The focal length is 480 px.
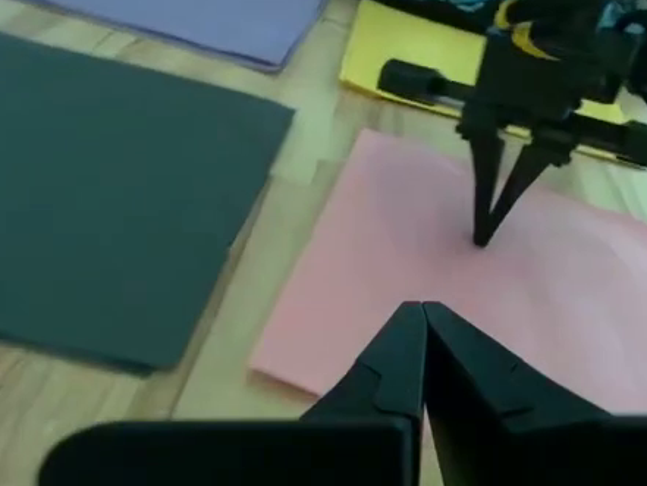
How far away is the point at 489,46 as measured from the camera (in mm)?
260

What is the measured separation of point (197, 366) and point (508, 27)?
24.2 centimetres

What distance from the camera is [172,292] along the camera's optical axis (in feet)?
0.81

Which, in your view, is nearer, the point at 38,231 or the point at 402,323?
the point at 402,323

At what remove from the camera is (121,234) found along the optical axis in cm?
26.8

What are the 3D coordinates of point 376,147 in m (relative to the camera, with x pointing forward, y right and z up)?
(0.366, 0.042, 0.073)

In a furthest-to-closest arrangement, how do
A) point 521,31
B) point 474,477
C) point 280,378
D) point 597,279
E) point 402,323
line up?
point 597,279 → point 521,31 → point 280,378 → point 402,323 → point 474,477

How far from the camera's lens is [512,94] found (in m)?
0.26

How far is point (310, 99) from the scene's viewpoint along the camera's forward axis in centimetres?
39.9

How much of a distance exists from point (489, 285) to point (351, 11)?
41.0 centimetres

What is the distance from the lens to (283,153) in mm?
341

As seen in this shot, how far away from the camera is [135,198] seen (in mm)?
288

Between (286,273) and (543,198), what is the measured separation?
219mm

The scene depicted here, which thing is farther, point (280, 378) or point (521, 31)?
point (521, 31)

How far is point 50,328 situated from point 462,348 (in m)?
0.20

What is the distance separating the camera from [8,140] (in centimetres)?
30.5

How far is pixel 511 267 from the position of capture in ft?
0.97

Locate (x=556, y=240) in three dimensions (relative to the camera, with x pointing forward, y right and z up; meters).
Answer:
(0.323, 0.168, 0.002)

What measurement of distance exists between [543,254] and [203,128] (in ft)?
0.82

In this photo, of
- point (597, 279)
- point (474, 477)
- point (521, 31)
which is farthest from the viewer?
point (597, 279)

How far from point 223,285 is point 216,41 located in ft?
0.89

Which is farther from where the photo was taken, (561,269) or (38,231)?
(561,269)

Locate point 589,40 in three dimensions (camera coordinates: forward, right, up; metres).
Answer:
(0.235, 0.140, 0.107)
